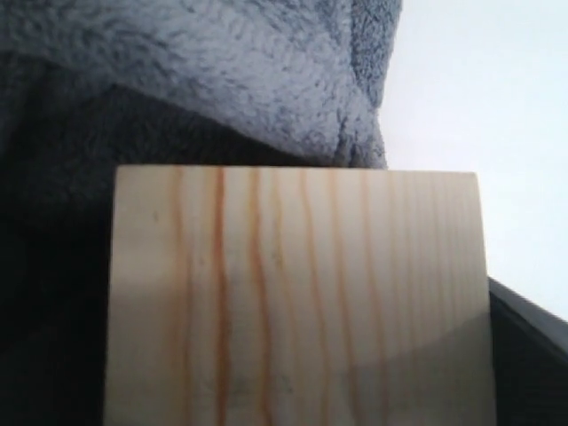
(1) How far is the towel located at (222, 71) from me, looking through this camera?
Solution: 86 mm
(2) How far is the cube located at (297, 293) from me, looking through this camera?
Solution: 86 mm
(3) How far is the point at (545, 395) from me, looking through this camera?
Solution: 85 mm
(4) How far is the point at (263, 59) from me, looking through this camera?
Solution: 93 mm
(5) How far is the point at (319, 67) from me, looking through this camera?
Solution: 105 mm
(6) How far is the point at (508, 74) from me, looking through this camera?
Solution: 191 mm
